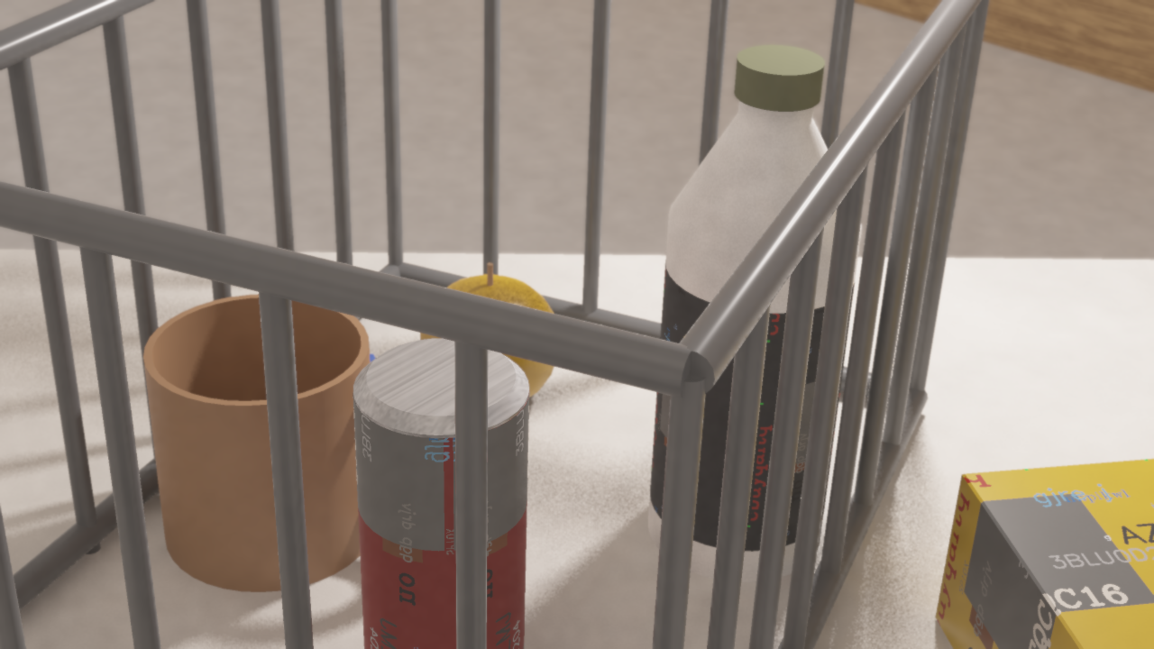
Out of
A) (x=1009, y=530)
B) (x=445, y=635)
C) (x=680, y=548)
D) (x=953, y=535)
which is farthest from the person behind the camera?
(x=953, y=535)

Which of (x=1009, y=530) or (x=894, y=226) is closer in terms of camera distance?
(x=1009, y=530)

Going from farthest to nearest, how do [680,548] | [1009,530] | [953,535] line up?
[953,535] > [1009,530] > [680,548]

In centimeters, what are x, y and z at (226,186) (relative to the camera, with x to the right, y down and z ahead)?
(-53.5, -21.1, 242.1)

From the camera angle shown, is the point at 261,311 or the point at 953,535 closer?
the point at 261,311

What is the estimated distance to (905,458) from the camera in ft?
2.252

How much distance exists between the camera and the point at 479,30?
10.115 feet

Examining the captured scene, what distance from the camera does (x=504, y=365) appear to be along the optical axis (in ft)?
1.586

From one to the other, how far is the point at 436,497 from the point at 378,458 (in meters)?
0.021

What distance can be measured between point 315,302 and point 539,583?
25.6 centimetres

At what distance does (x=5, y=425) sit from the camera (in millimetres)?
686

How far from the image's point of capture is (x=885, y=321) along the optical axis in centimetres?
59.2

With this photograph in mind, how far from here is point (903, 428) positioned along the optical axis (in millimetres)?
684

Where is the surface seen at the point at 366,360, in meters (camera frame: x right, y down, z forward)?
(-0.078, 0.013, 0.586)

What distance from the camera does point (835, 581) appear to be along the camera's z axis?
23.28 inches

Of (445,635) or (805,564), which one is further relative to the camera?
(805,564)

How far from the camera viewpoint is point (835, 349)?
494mm

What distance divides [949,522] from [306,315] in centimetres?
27.3

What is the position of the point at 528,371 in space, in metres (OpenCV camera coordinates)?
(-0.021, 0.020, 0.684)

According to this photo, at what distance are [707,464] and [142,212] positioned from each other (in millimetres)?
230

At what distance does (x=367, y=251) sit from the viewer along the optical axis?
2.247 metres

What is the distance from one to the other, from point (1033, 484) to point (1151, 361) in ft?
0.801

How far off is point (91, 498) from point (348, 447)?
0.336 ft
